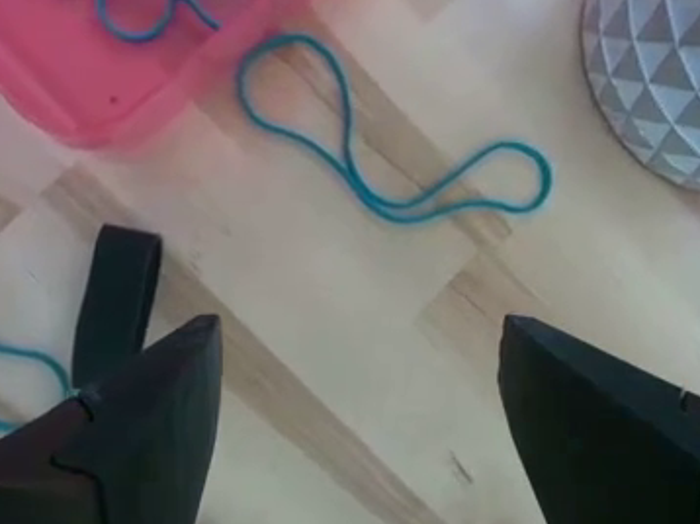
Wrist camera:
Give the lateral move that would center the gripper on the pink bin at (x=96, y=87).
=> 3.5 inches left
Project the fingertip-to-pink bin at (x=96, y=87) vector onto the approach axis: how long is it?
=> Approx. 5.5 inches
In the camera's picture, would you move the gripper up or down to point at the pink bin at (x=96, y=87)?
=> Up
